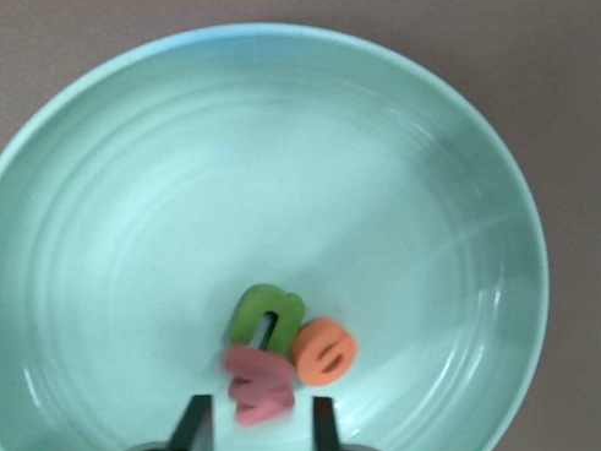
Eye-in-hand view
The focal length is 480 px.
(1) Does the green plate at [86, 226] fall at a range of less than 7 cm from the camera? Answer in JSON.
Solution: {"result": false}
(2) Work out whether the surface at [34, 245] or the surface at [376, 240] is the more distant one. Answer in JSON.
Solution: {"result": "surface at [376, 240]"}
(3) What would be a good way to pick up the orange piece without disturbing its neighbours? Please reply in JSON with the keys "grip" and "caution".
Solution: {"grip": "close the fingers gently on the sides of the piece that are clear of its neighbours", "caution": "it is right beside the green and reddish-pink pieces, so avoid nudging them"}
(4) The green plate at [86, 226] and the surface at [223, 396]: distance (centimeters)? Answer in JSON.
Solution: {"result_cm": 8.3}
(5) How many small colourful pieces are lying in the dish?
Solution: Three pieces
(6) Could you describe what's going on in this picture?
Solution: A wide, round, pale turquoise dish sits on a brownish-grey surface, seen from above. A few small, chunky, colourful shapes that look like letters or numbers are huddled together in its lower part. The dark tips of a gripper poke in at the bottom edge.
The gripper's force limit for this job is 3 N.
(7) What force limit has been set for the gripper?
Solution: 3 N
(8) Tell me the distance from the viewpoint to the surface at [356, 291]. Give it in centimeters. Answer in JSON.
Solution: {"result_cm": 18.0}
